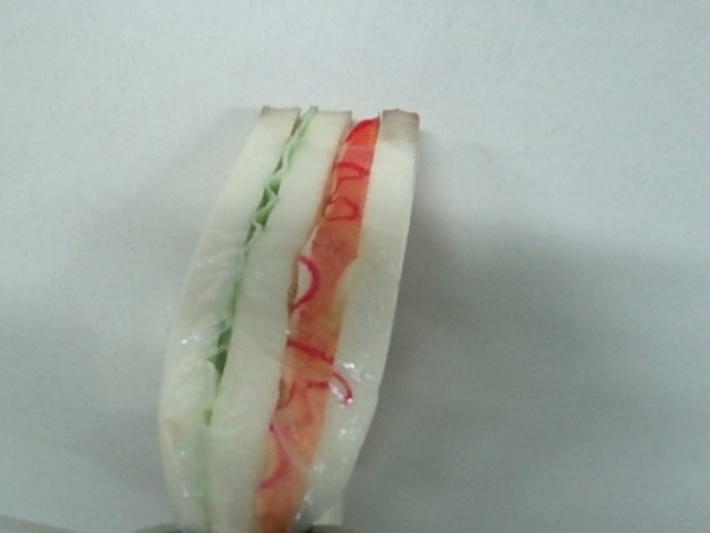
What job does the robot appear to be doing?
It appears to be picking up or placing a wrapped sandwich.

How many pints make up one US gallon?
8 pints

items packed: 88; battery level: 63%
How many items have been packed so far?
88 items

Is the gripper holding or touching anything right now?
It seems to be at the end of a wrapped sandwich, with dark tips just visible at the bottom edge of the photo.

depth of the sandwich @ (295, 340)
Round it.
It's about 14 centimetres away.

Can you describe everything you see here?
A layered sandwich in clear wrapping sits against a plain, pale grey-white surface. It has three slices of white bread, with a green leafy filling on one side and an orange-red filling with pinkish-red curls on the other. Soft shadows fall on the surface around it, and dark tips show at the bottom edge.

